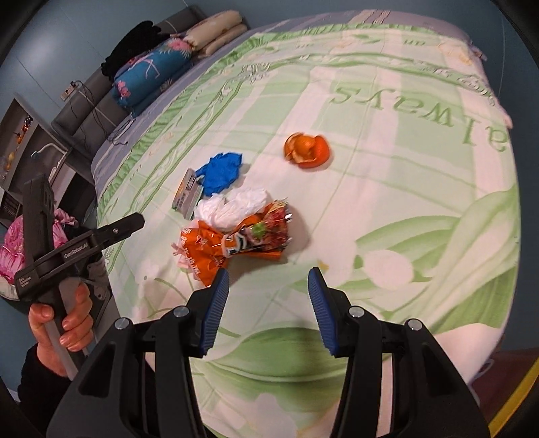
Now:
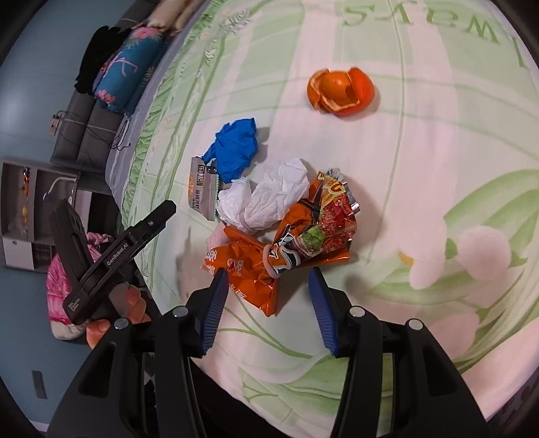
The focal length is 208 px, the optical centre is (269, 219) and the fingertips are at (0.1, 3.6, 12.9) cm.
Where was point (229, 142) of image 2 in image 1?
[219, 165]
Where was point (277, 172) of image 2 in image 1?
[246, 194]
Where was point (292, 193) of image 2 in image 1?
[253, 207]
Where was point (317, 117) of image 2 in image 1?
[286, 165]
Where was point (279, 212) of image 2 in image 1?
[240, 219]
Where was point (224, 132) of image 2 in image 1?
[217, 158]
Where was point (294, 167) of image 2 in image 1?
[259, 192]
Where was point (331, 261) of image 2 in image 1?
[267, 256]
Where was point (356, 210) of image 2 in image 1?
[289, 218]
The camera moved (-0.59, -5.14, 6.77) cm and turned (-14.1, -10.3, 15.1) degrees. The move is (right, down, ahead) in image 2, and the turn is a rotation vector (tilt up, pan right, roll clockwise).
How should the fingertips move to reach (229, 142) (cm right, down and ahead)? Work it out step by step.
Match in image 1: (219, 165)
Lens distortion: too large to triangulate
Depth by eye ≈ 23.1 cm
Right of the camera ≈ -4.8 cm
Down from the camera ≈ -9.1 cm
From the fingertips = (right, down, depth) − fingertips = (-4.8, -9.1, 23.1) − (0.1, 3.6, 12.9) = (-4.9, -12.7, 10.2) cm
If I closed now, would that point be between the fingertips? no
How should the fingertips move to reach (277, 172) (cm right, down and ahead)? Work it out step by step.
Match in image 1: (246, 194)
Lens distortion: small
With the camera's turn undone = (246, 194) rotated by (14.1, 10.3, -15.1) degrees = (270, 143)
Shift in y = 143 − 172 = -29 px
Pixels from centre = 143 − 219 = -76 px
Depth = (focal length × move down − pixels from centre × move ahead) / shift = (208 × (-5.14) − (-76) × 6.77) / (-29) = (-1069.12 − (-514.52)) / (-29) = -554.6 / (-29) = 19.1 cm
Right of the camera = (x − centre x) × depth / focal length = (277 − 269) × 19.1 / 208 = 0.7 cm
Down from the camera = (y − centre y) × depth / focal length = (172 − 219) × 19.1 / 208 = -4.3 cm
From the fingertips = (right, down, depth) − fingertips = (0.7, -4.3, 19.1) − (0.1, 3.6, 12.9) = (0.6, -7.9, 6.2) cm
If I closed now, would that point be between the fingertips? no
